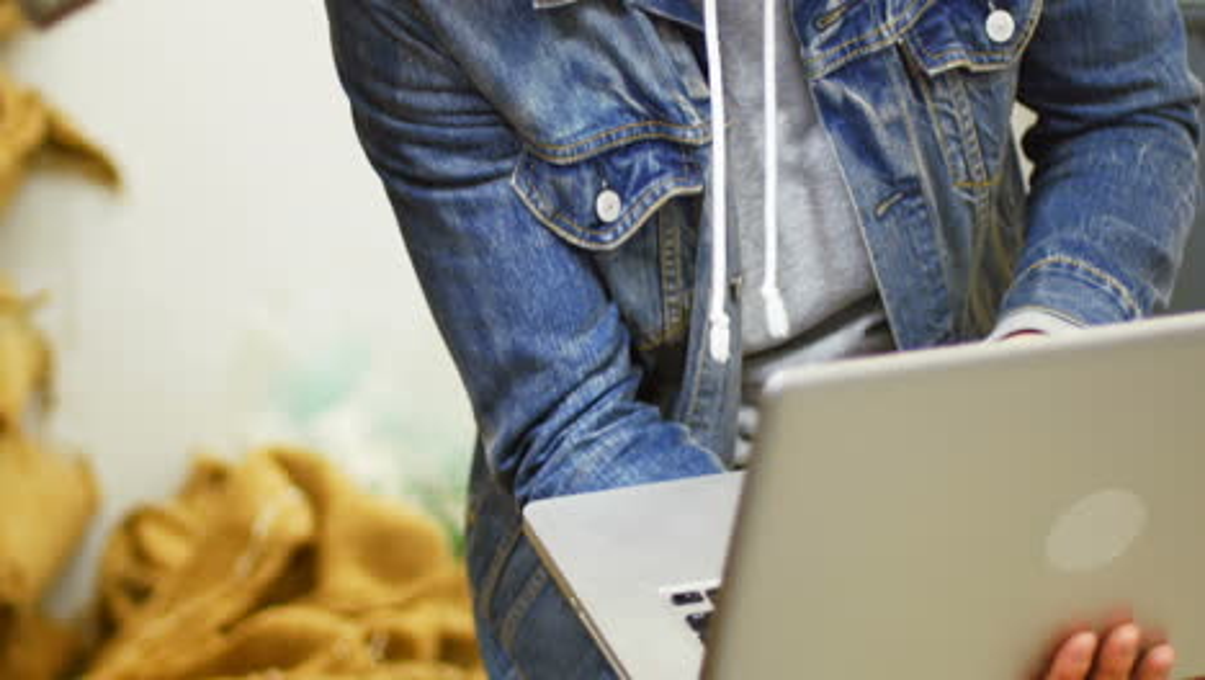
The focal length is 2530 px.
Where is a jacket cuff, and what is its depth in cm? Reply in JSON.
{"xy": [1072, 292], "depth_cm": 176.7}
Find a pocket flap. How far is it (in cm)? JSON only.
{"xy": [606, 189], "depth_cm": 173.9}
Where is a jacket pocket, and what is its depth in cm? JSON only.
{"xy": [626, 225], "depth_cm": 174.3}
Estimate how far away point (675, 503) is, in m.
1.589
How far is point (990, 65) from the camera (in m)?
1.804
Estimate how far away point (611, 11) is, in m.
1.721
